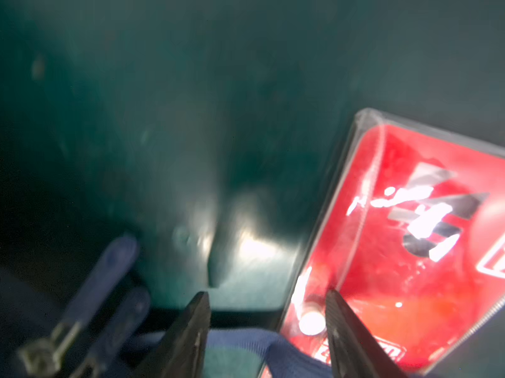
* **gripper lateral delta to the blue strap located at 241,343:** 0.011 m left
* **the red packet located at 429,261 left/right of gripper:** Right
